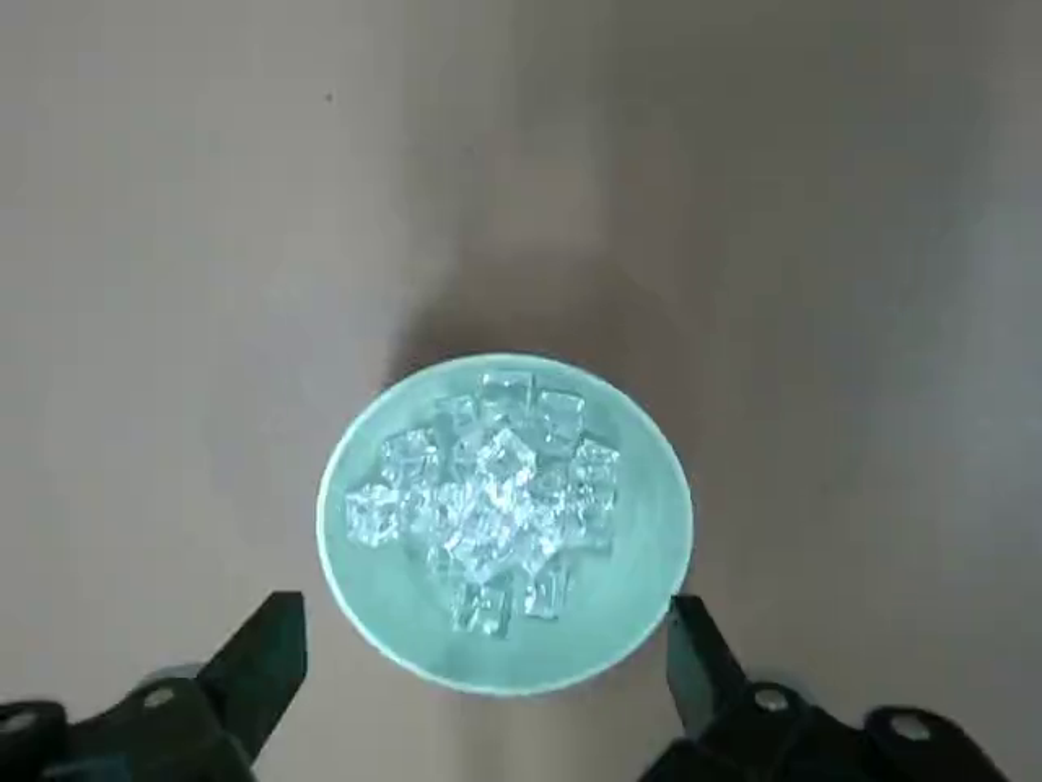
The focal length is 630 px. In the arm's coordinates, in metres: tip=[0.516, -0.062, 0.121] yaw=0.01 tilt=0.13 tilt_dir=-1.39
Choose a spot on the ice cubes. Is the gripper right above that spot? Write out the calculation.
Ice cubes: at (497, 504)
Going straight down, the gripper lands at: (502, 463)
Offset right in the image ≈ -0.002 m
Offset up in the image ≈ -0.017 m
Image right, in the arm's axes = (cos(yaw), sin(yaw)) = (cos(0.01), sin(0.01)) = (1.000, 0.010)
Image up, in the arm's axes = (-sin(yaw), cos(yaw)) = (-0.010, 1.000)
Move = offset right * image right + offset up * image up = -0.002 * (1.000, 0.010) + (-0.017) * (-0.010, 1.000) = (-0.002, -0.017) m
Goal = tip + move = (0.516, -0.062) + (-0.002, -0.017) = (0.514, -0.079) m
Length of the move = sqrt((-0.002)^2 + (-0.017)^2) = 0.017 m
Lined up (within 0.02 m)? 0.017 < 0.02, so yes
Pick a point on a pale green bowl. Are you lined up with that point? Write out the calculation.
Pale green bowl: at (500, 658)
Going straight down, the gripper lands at: (502, 463)
Offset right in the image ≈ -0.001 m
Offset up in the image ≈ -0.082 m
Image right, in the arm's axes = (cos(yaw), sin(yaw)) = (cos(0.01), sin(0.01)) = (1.000, 0.010)
Image up, in the arm's axes = (-sin(yaw), cos(yaw)) = (-0.010, 1.000)
Move = offset right * image right + offset up * image up = -0.001 * (1.000, 0.010) + (-0.082) * (-0.010, 1.000) = (0.000, -0.082) m
Goal = tip + move = (0.516, -0.062) + (0.000, -0.082) = (0.516, -0.144) m
Length of the move = sqrt(0.000^2 + (-0.082)^2) = 0.082 m
Lined up (within 0.02 m)? 0.082 >= 0.02, so no
